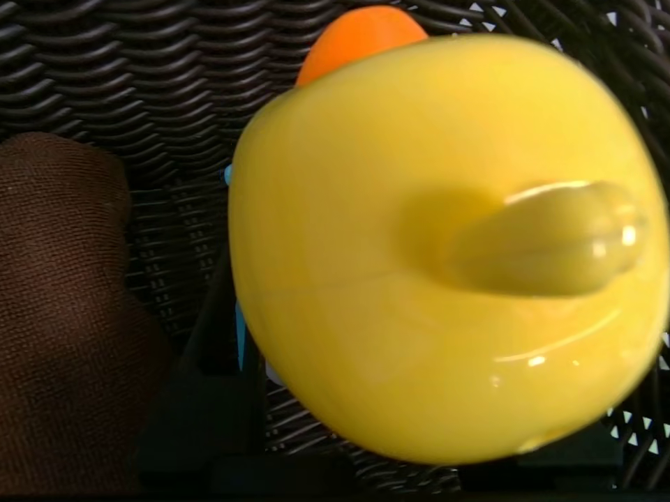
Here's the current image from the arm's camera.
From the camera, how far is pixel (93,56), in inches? 4.8 inches.
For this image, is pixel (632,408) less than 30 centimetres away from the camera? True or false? True.
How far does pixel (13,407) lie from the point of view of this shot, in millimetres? 101 millimetres.
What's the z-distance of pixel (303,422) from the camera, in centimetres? 17.2 centimetres.
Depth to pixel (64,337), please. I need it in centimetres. 11.1 centimetres.
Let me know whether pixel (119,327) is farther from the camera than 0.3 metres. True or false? False.
